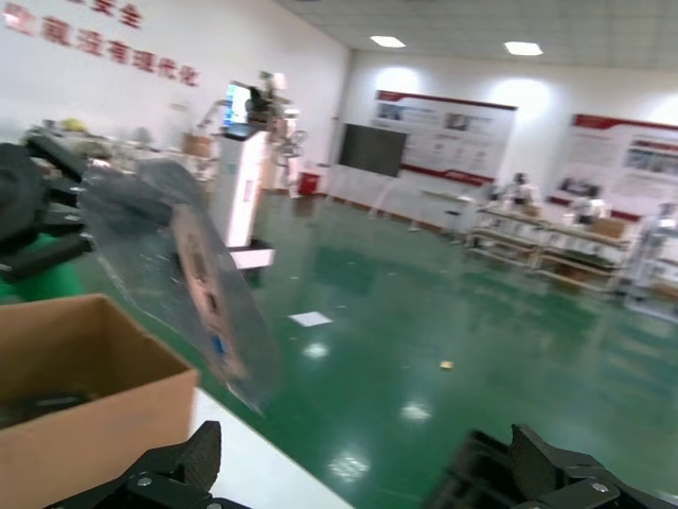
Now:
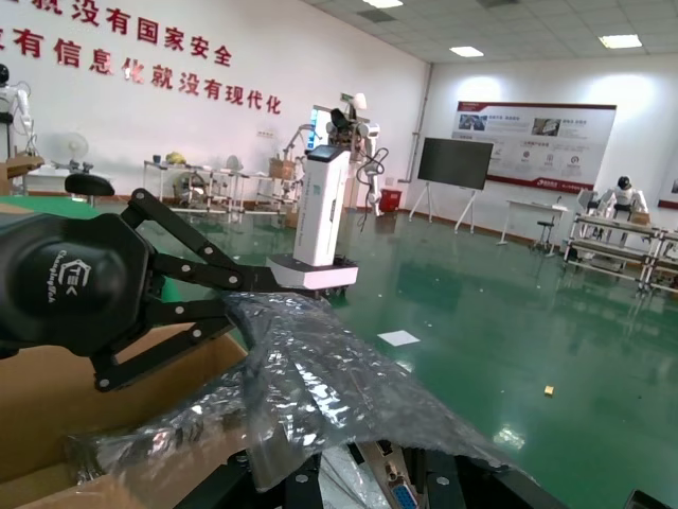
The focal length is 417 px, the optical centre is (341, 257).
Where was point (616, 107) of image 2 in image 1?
[517, 109]
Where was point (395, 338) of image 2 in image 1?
[307, 319]
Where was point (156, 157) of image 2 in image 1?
[48, 122]
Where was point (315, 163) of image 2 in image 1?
[229, 141]
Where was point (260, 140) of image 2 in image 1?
[172, 113]
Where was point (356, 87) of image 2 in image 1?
[277, 66]
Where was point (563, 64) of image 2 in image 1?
[473, 63]
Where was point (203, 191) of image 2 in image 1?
[106, 163]
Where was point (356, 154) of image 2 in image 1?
[272, 135]
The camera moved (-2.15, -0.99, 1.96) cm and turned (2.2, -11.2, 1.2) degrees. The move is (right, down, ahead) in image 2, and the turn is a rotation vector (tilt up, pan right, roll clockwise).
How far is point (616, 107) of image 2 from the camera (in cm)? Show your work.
Match in image 1: (517, 109)
Lens distortion: small
With the camera's turn undone = (517, 109) rotated by (-2.2, 11.2, -1.2) degrees = (616, 107)
Shift in x = 616 − 616 = 0 px, too small to triangulate
Depth by eye ≈ 582.5 cm
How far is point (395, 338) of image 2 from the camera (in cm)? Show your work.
Match in image 1: (307, 319)
Lens distortion: small
With the camera's turn undone = (307, 319) rotated by (-2.2, 11.2, -1.2) degrees = (390, 336)
Shift in x = 390 − 395 = -5 px, too small to triangulate
Depth by eye ≈ 274.6 cm
